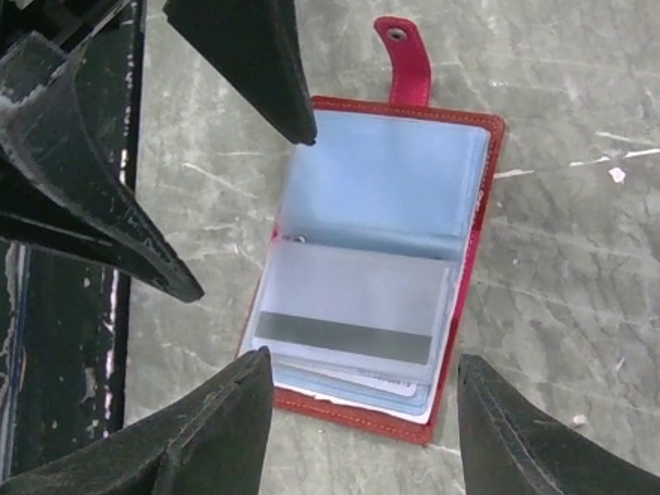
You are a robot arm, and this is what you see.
Input: How far do I shift left or right to line up with the red card holder at pixel (407, 103)?
Output: Right by 1.6 cm
Input: How far does the hand need to go straight ahead to be even with the red card holder at pixel (407, 103)?
Output: 20.2 cm
